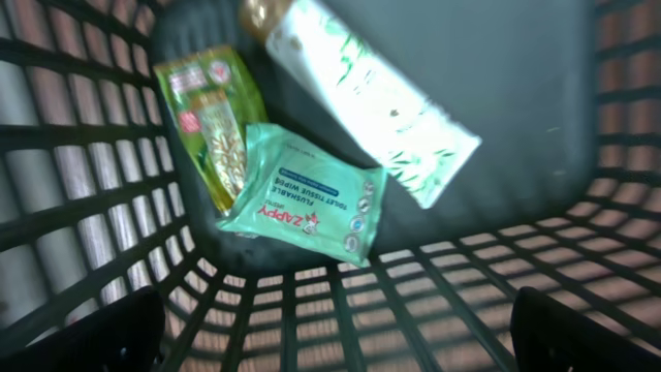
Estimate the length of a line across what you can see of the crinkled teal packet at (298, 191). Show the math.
Actual size: about 11.1 cm
Edge pixels: (246, 176), (379, 215)
Apparent size = sqrt((379 - 246)^2 + (215 - 176)^2) = 139 px
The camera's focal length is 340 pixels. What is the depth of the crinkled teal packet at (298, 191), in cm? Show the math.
Depth = focal length * actual size / apparent size = 340 * 11.1 / 139 = 27.2 cm
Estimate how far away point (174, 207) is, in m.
0.249
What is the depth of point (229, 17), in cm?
25.3
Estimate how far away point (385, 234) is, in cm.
29.5
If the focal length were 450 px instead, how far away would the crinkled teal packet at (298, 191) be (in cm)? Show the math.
Depth = focal length * actual size / apparent size = 450 * 11.1 / 139 = 35.9 cm
